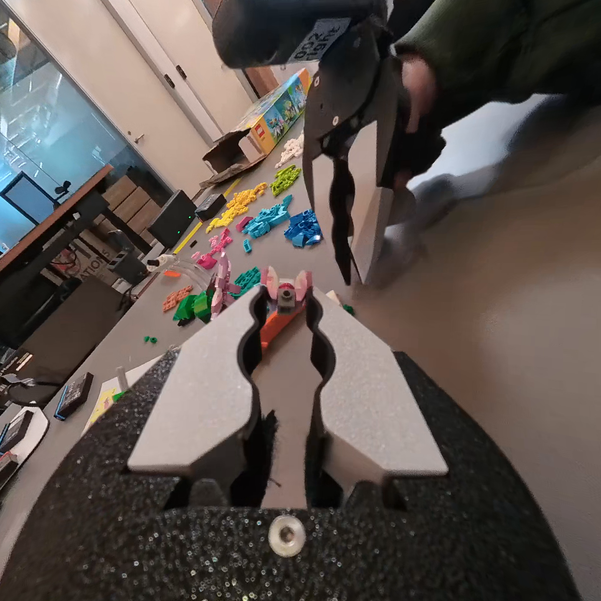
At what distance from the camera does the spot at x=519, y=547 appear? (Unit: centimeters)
5.1 centimetres
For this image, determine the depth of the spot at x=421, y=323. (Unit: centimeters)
19.3 centimetres
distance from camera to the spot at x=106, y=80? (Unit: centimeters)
351.0 centimetres
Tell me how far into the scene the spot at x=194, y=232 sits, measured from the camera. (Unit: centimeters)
60.1 centimetres
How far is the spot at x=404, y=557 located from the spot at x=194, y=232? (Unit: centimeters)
62.2 centimetres
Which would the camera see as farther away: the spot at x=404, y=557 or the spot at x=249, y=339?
the spot at x=249, y=339
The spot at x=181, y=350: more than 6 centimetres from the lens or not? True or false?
true
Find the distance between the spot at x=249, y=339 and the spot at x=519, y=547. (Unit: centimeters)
7.7 centimetres
